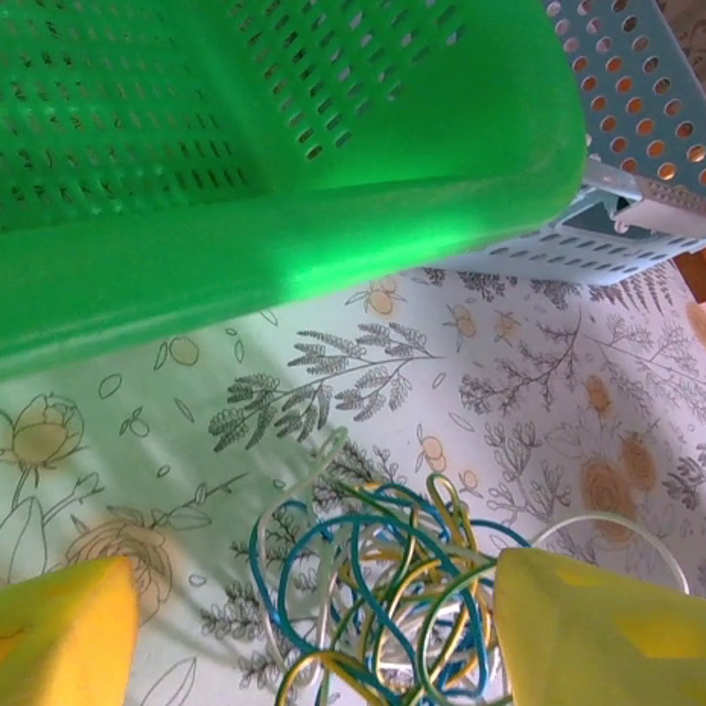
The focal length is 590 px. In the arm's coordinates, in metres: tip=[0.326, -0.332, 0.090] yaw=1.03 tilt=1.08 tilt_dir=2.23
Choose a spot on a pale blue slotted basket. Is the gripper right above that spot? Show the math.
Pale blue slotted basket: pixel (667, 190)
Spot straight below the gripper: (160, 625)
Offset right in the image ≈ 0.144 m
Offset up in the image ≈ 0.143 m
Image right, in the arm's axes = (cos(yaw), sin(yaw)) = (cos(1.03), sin(1.03)) = (0.515, 0.857)
Image up, in the arm's axes = (-sin(yaw), cos(yaw)) = (-0.857, 0.515)
Move = offset right × image right + offset up × image up = 0.144 × (0.515, 0.857) + 0.143 × (-0.857, 0.515) = (-0.048, 0.197) m
Goal = tip + move = (0.326, -0.332) + (-0.048, 0.197) = (0.278, -0.135) m
Distance to move = √((-0.048)² + 0.197²) = 0.203 m
Lined up (within 0.02 m)? 0.203 ≥ 0.02, so no
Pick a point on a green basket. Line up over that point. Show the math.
Green basket: pixel (54, 181)
Spot straight below the gripper: (160, 625)
Offset right in the image ≈ -0.048 m
Offset up in the image ≈ 0.115 m
Image right, in the arm's axes = (cos(yaw), sin(yaw)) = (cos(1.03), sin(1.03)) = (0.515, 0.857)
Image up, in the arm's axes = (-sin(yaw), cos(yaw)) = (-0.857, 0.515)
Move = offset right × image right + offset up × image up = -0.048 × (0.515, 0.857) + 0.115 × (-0.857, 0.515) = (-0.123, 0.018) m
Goal = tip + move = (0.326, -0.332) + (-0.123, 0.018) = (0.203, -0.314) m
Distance to move = √((-0.123)² + 0.018²) = 0.124 m
Already lined up (within 0.02 m)? 0.124 ≥ 0.02, so no
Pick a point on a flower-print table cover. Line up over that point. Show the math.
Flower-print table cover: pixel (562, 399)
Spot straight below the gripper: (160, 625)
Offset right in the image ≈ 0.184 m
Offset up in the image ≈ 0.105 m
Image right, in the arm's axes = (cos(yaw), sin(yaw)) = (cos(1.03), sin(1.03)) = (0.515, 0.857)
Image up, in the arm's axes = (-sin(yaw), cos(yaw)) = (-0.857, 0.515)
Move = offset right × image right + offset up × image up = 0.184 × (0.515, 0.857) + 0.105 × (-0.857, 0.515) = (0.005, 0.212) m
Goal = tip + move = (0.326, -0.332) + (0.005, 0.212) = (0.331, -0.120) m
Distance to move = √(0.005² + 0.212²) = 0.212 m
Already lined up (within 0.02 m)? 0.212 ≥ 0.02, so no
